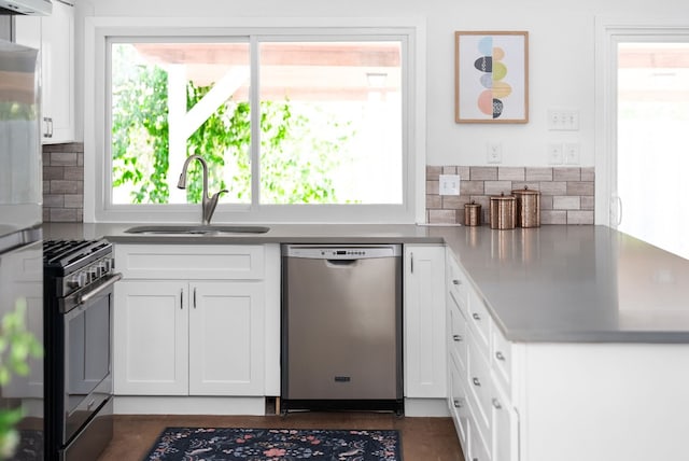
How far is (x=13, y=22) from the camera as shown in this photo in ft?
12.5

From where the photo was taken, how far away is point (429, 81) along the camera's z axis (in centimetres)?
464

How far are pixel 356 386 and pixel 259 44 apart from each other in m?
1.84

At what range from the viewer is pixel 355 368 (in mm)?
4105

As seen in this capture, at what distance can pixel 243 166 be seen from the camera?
476 centimetres

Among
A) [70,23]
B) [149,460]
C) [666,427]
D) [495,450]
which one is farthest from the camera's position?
[70,23]

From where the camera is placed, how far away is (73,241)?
3510mm

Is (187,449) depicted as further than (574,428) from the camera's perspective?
Yes

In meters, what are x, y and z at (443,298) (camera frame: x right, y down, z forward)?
(0.45, 0.31, 4.11)

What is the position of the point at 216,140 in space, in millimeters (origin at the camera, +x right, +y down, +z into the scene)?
(-669, -472, 4738)

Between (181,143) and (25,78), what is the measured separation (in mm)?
2192

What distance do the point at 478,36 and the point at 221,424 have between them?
7.55 feet

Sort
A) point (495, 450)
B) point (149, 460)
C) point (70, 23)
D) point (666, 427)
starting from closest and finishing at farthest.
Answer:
1. point (666, 427)
2. point (495, 450)
3. point (149, 460)
4. point (70, 23)

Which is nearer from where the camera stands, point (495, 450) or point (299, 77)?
point (495, 450)

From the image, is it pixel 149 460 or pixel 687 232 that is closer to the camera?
pixel 149 460

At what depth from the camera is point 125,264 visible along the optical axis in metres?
4.12

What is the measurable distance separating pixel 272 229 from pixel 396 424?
1127 mm

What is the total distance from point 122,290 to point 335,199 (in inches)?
48.3

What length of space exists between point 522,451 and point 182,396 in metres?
2.49

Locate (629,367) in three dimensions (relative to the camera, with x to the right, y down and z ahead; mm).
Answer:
(615, 296, 1949)

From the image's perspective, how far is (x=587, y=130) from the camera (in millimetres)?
4629

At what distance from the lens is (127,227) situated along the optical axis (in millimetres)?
4492

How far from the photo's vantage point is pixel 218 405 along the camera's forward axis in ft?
13.9
